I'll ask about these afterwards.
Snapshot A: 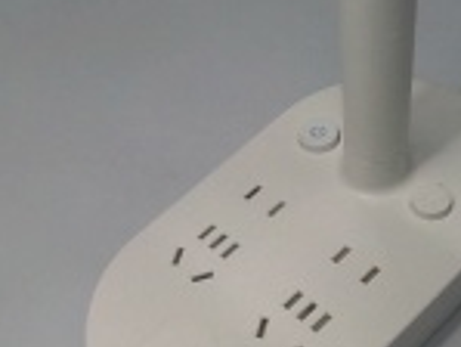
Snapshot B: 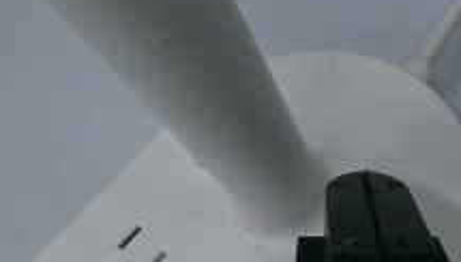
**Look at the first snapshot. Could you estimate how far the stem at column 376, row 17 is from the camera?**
20 cm

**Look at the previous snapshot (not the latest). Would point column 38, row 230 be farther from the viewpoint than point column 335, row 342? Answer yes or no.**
Yes

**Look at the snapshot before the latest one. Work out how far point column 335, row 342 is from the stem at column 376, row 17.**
10 cm

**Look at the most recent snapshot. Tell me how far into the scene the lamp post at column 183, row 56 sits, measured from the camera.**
7 cm

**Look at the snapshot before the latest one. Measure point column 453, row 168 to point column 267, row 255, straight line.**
7 cm

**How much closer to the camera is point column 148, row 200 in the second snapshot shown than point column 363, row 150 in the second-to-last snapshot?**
10 cm

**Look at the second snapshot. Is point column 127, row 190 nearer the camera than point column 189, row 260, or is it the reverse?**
Point column 189, row 260

